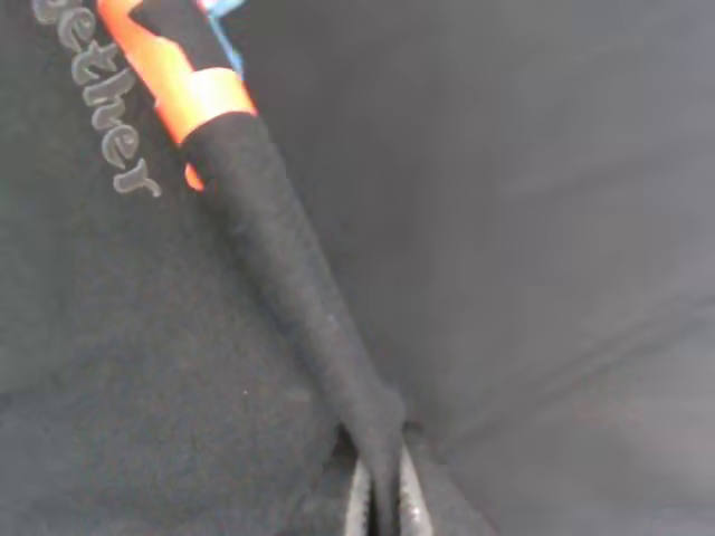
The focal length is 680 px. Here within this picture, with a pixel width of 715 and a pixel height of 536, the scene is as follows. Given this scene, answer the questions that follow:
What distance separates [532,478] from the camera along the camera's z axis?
0.666ft

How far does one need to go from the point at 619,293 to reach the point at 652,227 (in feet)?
0.073

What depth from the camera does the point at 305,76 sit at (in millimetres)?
178

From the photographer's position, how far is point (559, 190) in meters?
0.198

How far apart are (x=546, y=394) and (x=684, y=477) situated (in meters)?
0.056

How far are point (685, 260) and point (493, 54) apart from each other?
8.7 centimetres

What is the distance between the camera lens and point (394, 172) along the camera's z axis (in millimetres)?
186

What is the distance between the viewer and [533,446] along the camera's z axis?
0.202 metres

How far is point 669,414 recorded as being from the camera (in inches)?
8.37

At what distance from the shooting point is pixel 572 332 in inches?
7.98

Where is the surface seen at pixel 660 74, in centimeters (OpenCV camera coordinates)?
(8.8, -5.8, 20.2)

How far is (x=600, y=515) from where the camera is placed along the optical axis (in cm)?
20.9

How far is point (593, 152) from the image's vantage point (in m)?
0.200

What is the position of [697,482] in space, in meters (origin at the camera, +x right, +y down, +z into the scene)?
(0.106, 0.067, 0.217)

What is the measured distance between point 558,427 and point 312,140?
0.111 metres

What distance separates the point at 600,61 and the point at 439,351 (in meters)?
0.095

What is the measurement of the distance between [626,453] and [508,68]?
0.397 ft

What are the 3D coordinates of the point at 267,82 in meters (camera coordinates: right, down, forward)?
(-0.024, -0.048, 0.176)
